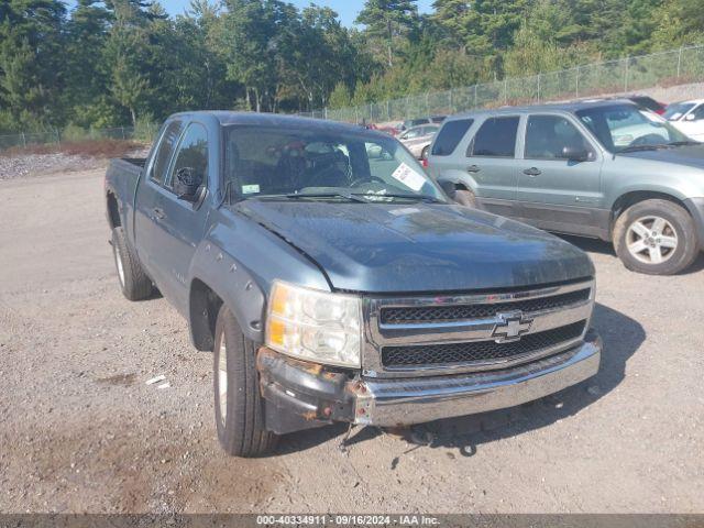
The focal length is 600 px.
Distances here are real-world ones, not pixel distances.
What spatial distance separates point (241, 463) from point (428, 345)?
1217 mm

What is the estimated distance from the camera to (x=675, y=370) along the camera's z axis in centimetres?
420

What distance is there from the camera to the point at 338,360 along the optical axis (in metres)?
2.65

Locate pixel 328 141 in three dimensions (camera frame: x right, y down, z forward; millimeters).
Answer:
(-166, -860, 4230)

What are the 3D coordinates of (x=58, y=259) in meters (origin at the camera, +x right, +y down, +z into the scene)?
(-4.06, -0.07, 8.35)

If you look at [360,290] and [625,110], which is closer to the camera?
[360,290]

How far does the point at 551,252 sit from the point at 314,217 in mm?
1290

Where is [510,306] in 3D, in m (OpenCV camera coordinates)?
(0.76, 0.20, 2.89)

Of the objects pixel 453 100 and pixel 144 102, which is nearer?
pixel 453 100

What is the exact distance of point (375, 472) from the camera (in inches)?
122

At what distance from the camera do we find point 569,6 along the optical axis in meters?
66.8

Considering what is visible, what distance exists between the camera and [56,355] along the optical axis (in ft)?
15.5

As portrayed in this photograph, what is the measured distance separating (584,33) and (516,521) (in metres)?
71.5

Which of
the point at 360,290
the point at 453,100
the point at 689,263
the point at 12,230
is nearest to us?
the point at 360,290

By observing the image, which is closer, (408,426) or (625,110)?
(408,426)

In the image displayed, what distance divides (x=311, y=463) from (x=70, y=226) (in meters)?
9.93

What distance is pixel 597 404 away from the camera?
376cm

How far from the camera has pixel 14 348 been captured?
16.1 ft

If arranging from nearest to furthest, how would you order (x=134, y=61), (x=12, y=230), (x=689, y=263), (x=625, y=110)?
(x=689, y=263), (x=625, y=110), (x=12, y=230), (x=134, y=61)

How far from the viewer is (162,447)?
11.1 feet

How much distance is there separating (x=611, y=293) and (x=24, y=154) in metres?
46.7

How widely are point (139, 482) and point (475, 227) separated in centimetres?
225

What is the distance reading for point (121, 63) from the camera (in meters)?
65.8
